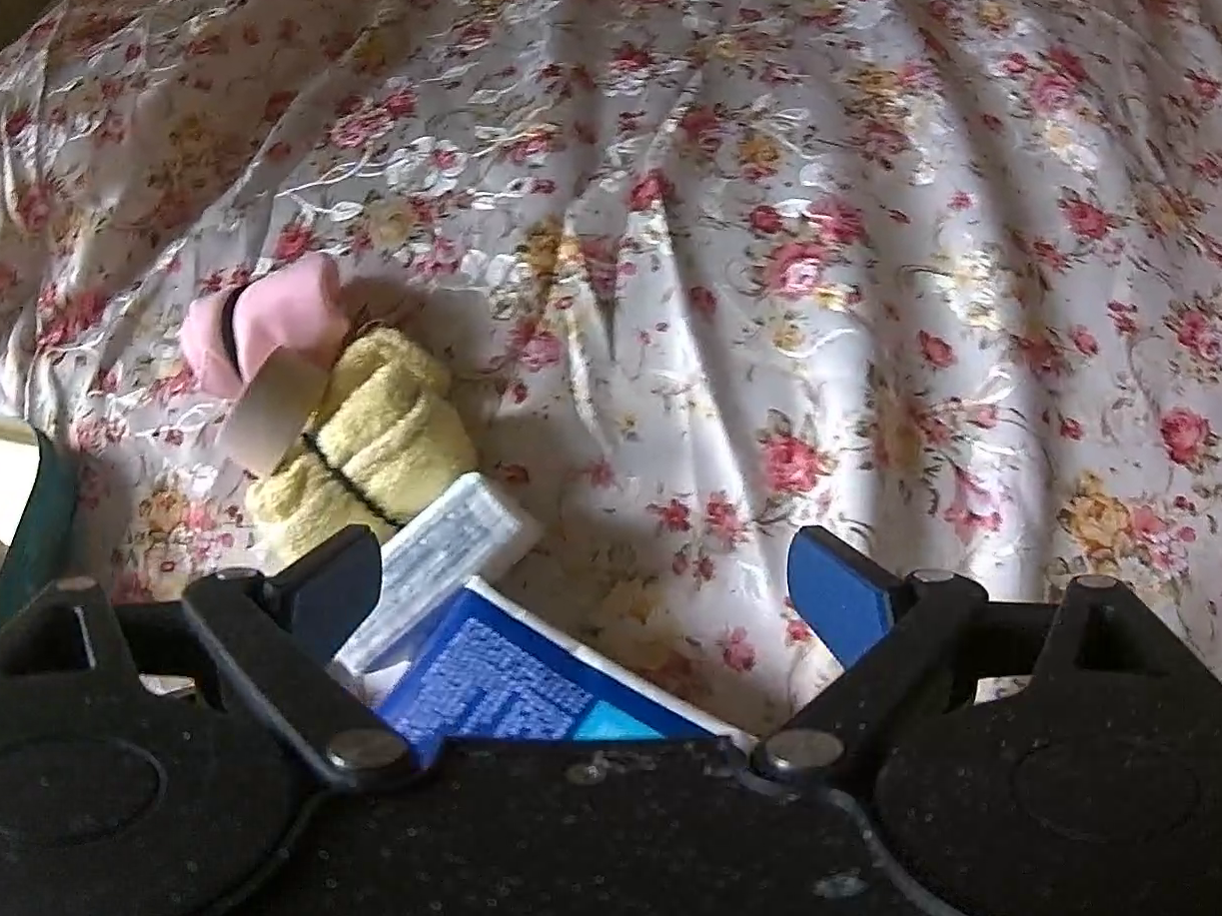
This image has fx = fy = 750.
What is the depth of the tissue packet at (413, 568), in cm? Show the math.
True span ≈ 2.6 cm
Opposite edges: (389, 541), (446, 604)
Apparent span = √((446 - 389)² + (604 - 541)²) = 85 px
Distance from the camera = focal length · true span / apparent span = 750 · 2.6 / 85 = 22.9 cm
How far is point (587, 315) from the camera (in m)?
0.294
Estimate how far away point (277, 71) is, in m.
0.404
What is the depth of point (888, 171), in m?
0.314
